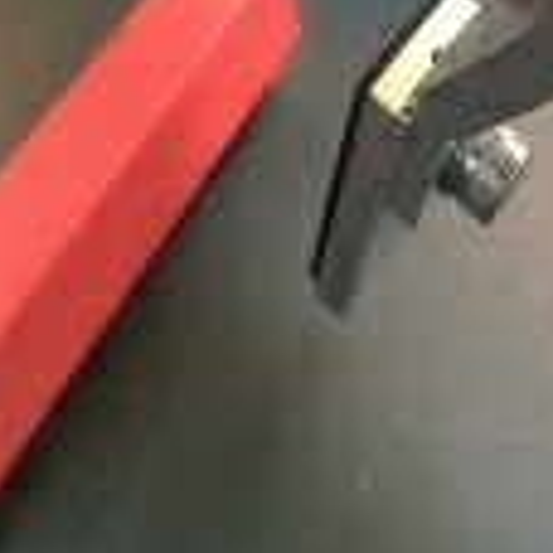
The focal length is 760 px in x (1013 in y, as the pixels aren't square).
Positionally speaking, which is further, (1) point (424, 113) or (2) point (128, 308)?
(2) point (128, 308)

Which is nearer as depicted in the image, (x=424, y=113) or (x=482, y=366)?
(x=424, y=113)

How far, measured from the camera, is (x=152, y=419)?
0.486 ft

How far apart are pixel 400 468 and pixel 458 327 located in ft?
0.094

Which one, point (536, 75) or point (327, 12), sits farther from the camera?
point (327, 12)

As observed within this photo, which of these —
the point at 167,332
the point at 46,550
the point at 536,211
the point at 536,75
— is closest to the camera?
the point at 536,75

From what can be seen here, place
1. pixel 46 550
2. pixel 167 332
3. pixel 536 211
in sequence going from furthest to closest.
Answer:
pixel 536 211 > pixel 167 332 > pixel 46 550

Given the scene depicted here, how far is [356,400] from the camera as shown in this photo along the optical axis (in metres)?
0.157

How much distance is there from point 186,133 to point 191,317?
0.029 m

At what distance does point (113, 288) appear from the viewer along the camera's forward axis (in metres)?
0.139

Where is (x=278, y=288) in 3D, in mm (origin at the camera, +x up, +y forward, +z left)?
(-2, 165, 0)

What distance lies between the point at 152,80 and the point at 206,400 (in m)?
0.049

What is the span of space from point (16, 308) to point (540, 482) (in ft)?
0.332

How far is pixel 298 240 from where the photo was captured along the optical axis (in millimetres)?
171

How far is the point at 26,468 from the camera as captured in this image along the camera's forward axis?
0.140 m

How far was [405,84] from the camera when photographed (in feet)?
0.351

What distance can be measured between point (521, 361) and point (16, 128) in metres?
0.117

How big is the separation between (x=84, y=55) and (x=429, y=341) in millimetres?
97

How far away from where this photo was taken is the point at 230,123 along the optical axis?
161 millimetres

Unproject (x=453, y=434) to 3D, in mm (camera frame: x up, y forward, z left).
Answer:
(-23, 157, -33)

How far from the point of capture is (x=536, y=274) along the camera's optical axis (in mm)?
177

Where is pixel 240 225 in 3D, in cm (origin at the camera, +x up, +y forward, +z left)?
(0.9, 17.1, 0.8)

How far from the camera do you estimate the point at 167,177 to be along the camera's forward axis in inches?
5.77
